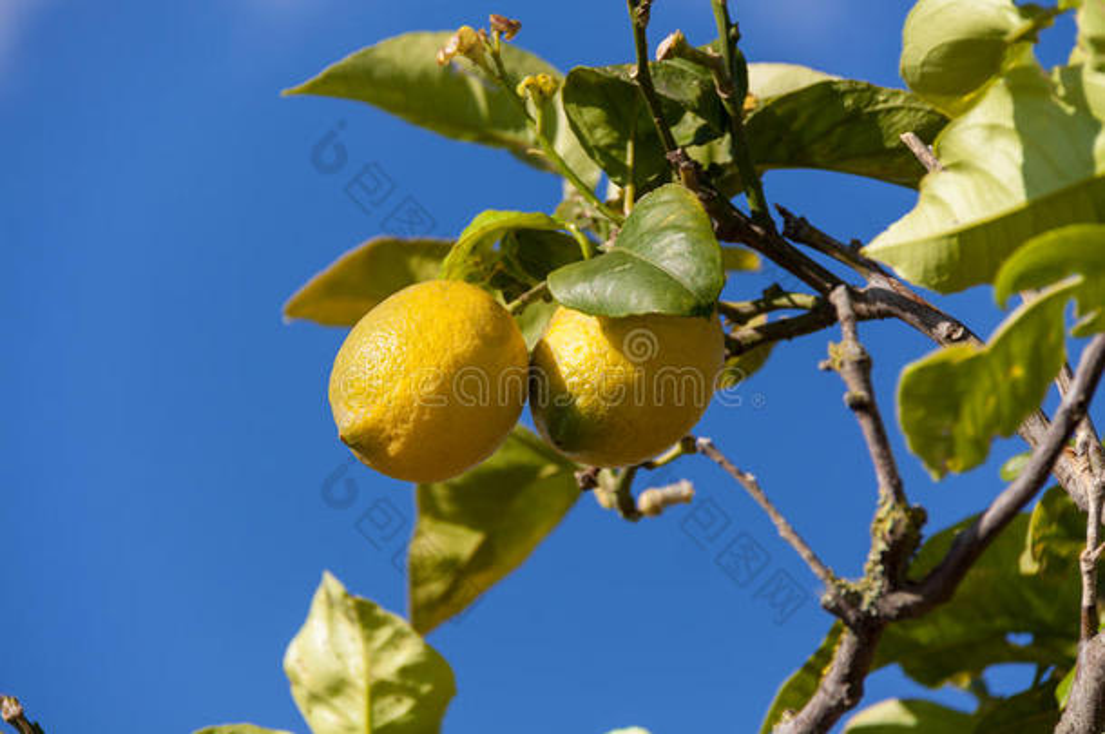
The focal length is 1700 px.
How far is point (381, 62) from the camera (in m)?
0.66
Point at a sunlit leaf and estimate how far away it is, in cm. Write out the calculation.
Location: (448, 96)
Endpoints: (328, 67), (596, 169)
Span in pixels = √((596 - 328)² + (169 - 67)²) = 287 px
True span ≈ 11.6 cm
Distance = focal length × true span / span in pixels = 1700 × 11.6 / 287 = 68.7 cm
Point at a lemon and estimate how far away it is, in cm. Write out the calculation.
Location: (430, 381)
Endpoints: (361, 459), (497, 303)
Span in pixels = √((497 - 361)² + (459 - 303)²) = 207 px
True span ≈ 6.5 cm
Distance = focal length × true span / span in pixels = 1700 × 6.5 / 207 = 53.4 cm
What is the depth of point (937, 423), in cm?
43.3
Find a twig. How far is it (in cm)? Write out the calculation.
Location: (942, 332)
Endpoints: (787, 212), (1087, 484)
Span in pixels = √((1087 - 787)² + (484 - 212)²) = 405 px
True span ≈ 13.2 cm
Distance = focal length × true span / span in pixels = 1700 × 13.2 / 405 = 55.4 cm
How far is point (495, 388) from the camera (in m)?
0.54
